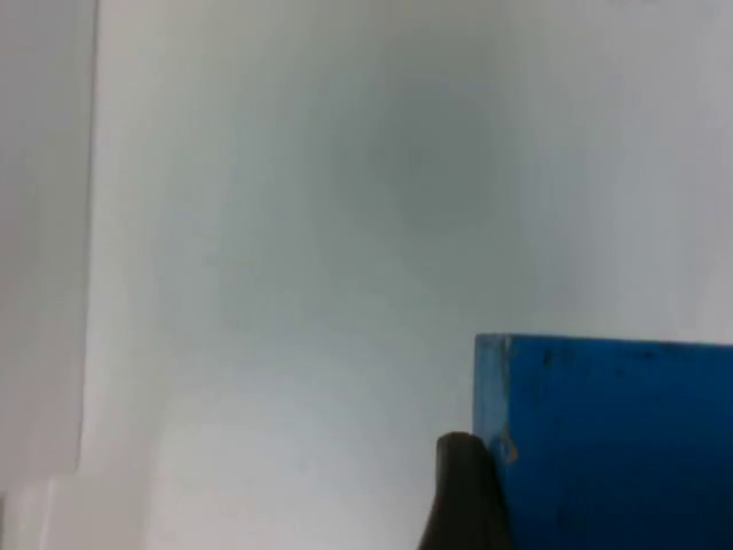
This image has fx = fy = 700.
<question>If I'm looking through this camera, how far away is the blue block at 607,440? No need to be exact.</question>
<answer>4 inches</answer>
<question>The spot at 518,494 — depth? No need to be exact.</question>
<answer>4 inches</answer>
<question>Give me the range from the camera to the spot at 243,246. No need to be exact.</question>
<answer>11 inches</answer>
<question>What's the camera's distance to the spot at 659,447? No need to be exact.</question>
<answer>4 inches</answer>
